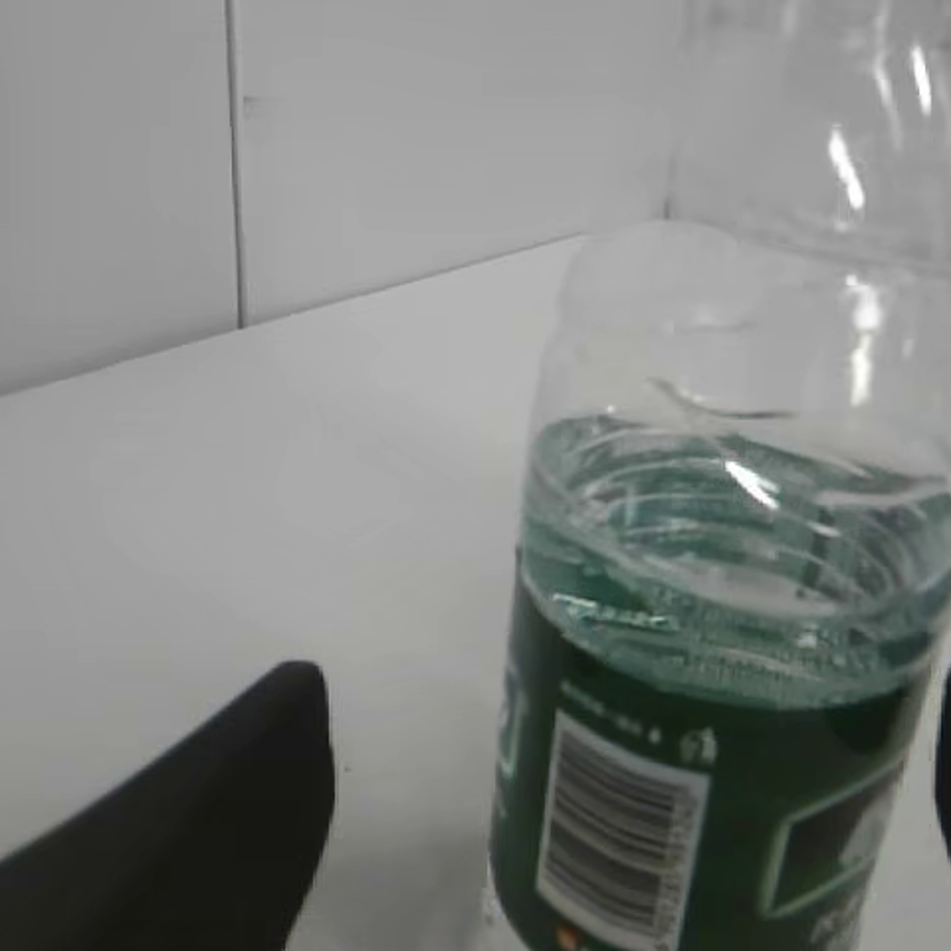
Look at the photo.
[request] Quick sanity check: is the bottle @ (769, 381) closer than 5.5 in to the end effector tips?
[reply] No
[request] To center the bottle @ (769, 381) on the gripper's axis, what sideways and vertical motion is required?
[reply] Right 2.6 in, down 2.3 in
